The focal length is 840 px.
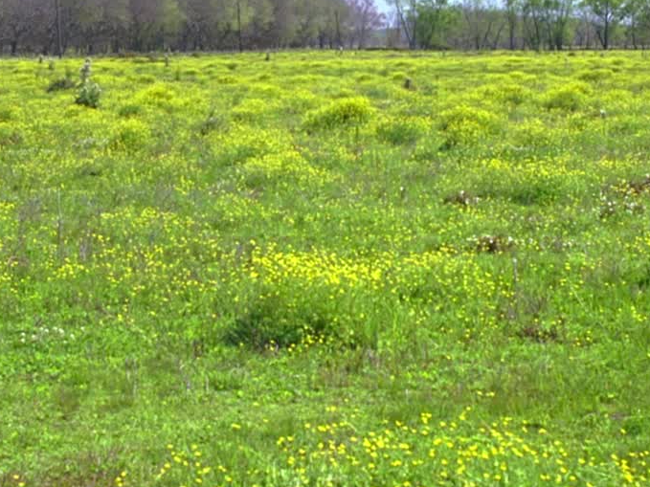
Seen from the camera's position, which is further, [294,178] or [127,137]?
[127,137]

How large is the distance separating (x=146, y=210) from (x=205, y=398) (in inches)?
209

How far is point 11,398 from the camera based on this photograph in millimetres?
6163

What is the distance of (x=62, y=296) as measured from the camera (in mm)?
8126

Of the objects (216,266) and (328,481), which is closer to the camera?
(328,481)

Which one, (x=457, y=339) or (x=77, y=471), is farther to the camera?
(x=457, y=339)

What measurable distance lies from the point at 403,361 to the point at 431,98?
64.7 ft

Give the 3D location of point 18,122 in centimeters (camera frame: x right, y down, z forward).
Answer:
(-716, -282, 1907)

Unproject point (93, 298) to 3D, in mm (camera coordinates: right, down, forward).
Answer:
(-2268, 543, 8083)

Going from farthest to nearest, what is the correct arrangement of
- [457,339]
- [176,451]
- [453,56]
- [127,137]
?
1. [453,56]
2. [127,137]
3. [457,339]
4. [176,451]

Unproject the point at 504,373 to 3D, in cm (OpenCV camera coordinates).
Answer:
(140, 102, 671)

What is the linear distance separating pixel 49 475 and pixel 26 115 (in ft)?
56.4

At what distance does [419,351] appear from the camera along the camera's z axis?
280 inches

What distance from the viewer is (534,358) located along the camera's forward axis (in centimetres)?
705

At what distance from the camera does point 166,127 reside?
60.8 feet

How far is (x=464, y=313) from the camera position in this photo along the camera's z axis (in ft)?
26.0

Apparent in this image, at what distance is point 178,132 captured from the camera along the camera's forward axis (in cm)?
1782

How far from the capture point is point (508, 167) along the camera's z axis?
13936 millimetres

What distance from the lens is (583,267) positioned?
9.06 m

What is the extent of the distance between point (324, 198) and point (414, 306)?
4.22 metres

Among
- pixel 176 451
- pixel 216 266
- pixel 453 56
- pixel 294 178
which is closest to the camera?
pixel 176 451

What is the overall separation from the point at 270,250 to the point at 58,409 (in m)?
3.87

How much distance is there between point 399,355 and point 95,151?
1015 centimetres
